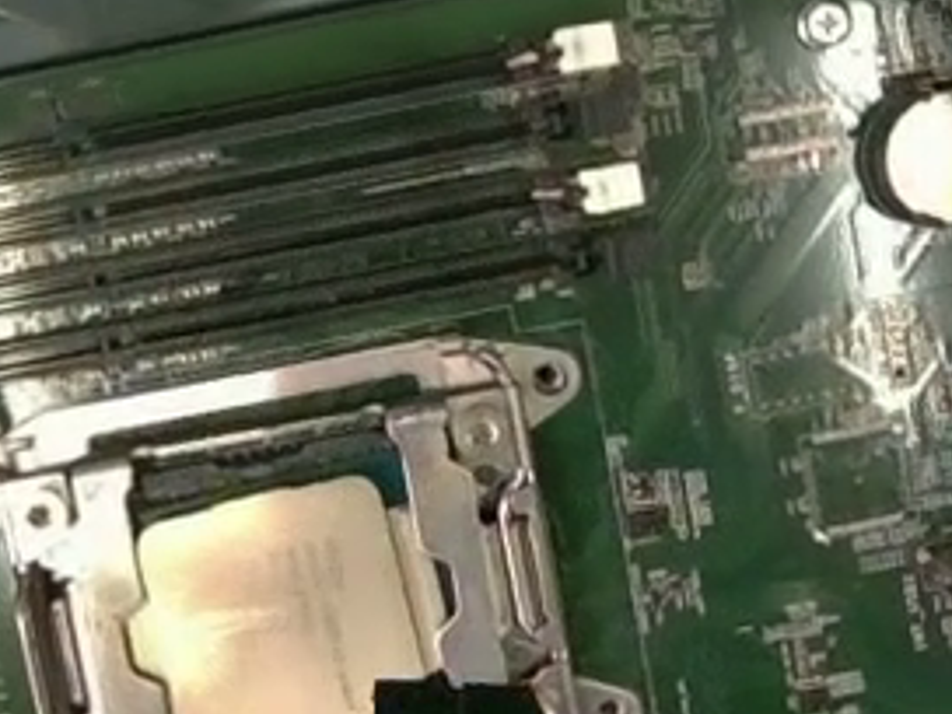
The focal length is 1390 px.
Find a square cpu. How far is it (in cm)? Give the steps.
Location: (267, 628)
Edge pixels: (133, 661), (411, 606)
Span in pixels = sqrt((411 - 133)**2 + (661 - 606)**2) = 283 px
True span ~ 4.5 cm
Distance from the camera = focal length * true span / span in pixels = 1390 * 4.5 / 283 = 22.1 cm
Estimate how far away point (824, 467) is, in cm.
22.4
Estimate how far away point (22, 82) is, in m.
0.22
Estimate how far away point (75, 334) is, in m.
0.22
